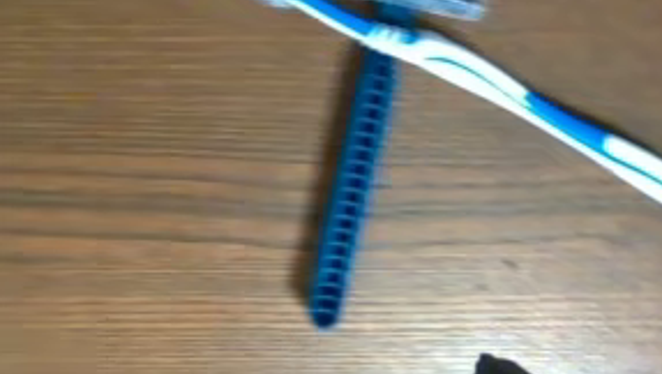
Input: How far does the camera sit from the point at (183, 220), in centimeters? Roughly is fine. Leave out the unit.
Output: 24
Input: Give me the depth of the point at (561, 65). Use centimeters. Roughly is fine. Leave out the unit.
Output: 26
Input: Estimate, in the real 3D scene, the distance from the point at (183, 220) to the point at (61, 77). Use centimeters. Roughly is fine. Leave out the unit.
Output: 6
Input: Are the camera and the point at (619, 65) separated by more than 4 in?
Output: Yes.
